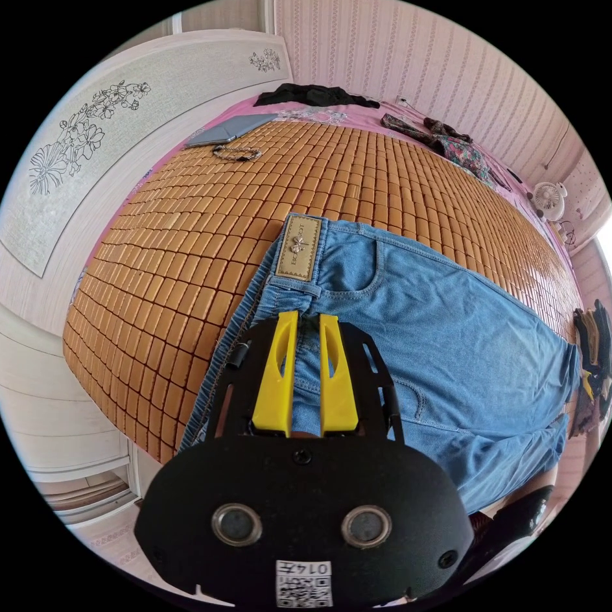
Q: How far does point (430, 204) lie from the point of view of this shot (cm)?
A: Depth: 24.0 centimetres.
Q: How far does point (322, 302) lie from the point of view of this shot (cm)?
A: Depth: 17.3 centimetres.
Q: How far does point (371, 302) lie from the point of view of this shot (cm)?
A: Depth: 17.3 centimetres.
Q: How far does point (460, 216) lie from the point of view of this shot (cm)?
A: Depth: 23.6 centimetres.
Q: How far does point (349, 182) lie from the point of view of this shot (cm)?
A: Depth: 25.2 centimetres.
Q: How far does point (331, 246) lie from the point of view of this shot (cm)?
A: Depth: 19.6 centimetres.
